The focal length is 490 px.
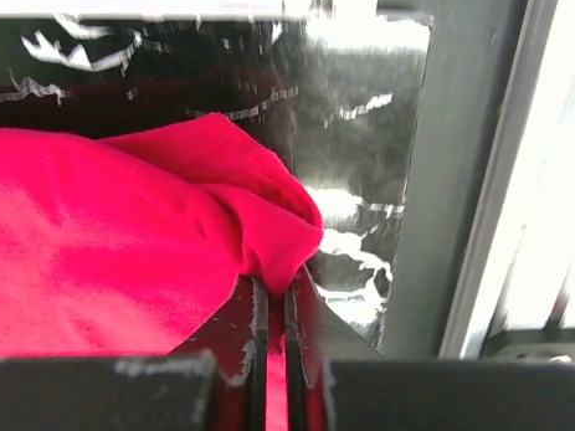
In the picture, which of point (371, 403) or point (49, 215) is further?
point (49, 215)

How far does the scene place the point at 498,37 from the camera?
0.579 ft

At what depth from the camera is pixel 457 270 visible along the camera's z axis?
0.751 ft

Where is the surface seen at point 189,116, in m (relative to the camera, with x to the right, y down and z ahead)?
(-0.037, -0.037, 0.181)

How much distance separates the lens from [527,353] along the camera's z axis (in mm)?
241

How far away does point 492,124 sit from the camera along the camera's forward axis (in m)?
0.194

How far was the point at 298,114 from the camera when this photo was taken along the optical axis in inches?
7.25

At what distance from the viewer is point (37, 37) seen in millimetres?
164

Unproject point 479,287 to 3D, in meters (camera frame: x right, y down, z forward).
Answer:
(0.091, 0.034, 0.232)

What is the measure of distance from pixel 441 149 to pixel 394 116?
0.027m

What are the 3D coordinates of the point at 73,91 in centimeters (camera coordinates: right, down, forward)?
(-7.7, -4.5, 17.4)

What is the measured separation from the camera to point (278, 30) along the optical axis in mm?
168

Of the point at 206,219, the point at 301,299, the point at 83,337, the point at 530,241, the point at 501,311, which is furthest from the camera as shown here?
the point at 501,311

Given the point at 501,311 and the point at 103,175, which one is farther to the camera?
the point at 501,311

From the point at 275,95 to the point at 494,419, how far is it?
6.29 inches

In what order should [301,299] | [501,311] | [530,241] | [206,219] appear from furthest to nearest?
[501,311] → [530,241] → [206,219] → [301,299]

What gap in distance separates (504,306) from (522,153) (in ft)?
0.269

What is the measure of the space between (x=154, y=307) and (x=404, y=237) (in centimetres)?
11.2

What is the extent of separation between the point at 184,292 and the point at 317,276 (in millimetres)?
78

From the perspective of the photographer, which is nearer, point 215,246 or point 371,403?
point 371,403

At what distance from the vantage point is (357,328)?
241 millimetres

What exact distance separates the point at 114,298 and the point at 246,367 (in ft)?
0.350

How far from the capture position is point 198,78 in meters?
0.175
